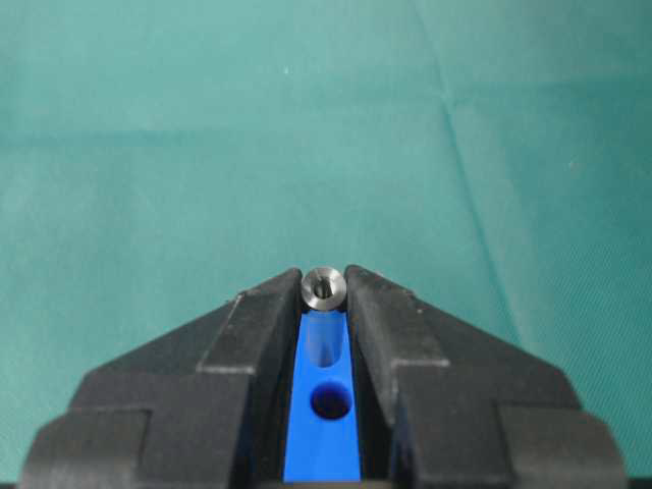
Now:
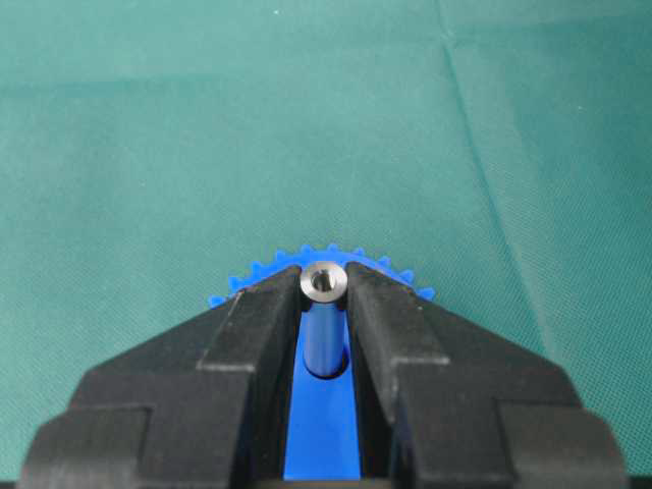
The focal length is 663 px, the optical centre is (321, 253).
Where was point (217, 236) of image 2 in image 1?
[228, 281]
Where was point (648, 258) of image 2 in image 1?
[635, 307]
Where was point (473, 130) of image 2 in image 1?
[470, 184]
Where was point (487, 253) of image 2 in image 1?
[482, 300]
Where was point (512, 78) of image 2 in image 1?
[508, 135]
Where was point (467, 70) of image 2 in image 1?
[464, 127]
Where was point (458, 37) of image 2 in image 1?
[457, 96]
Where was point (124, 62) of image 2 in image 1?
[144, 116]
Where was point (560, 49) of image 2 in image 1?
[553, 108]
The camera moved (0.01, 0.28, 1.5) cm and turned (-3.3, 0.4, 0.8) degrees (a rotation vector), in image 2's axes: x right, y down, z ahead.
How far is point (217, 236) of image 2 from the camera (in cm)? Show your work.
In image 1: (228, 281)
Lens distortion: small
With the camera's turn undone = (228, 281) rotated by (3.3, -0.4, -0.8) degrees = (223, 244)
Shift in y = 244 − 236 = 8 px, too small to triangulate
Depth ≈ 24.6 cm
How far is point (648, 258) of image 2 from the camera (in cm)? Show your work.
In image 1: (635, 307)
Lens distortion: small
With the camera's turn undone = (635, 307) rotated by (3.3, -0.4, -0.8) degrees = (629, 264)
Shift in x = 629 − 648 = -19 px
Pixels from centre = 629 − 321 = 308 px
Depth = (focal length × move right − pixels from centre × move ahead) ÷ shift = (663 × 0.01 − 308 × 1.5) ÷ (-19) = (6.63 − 462) ÷ (-19) = -455.37 ÷ (-19) = 24.0 cm
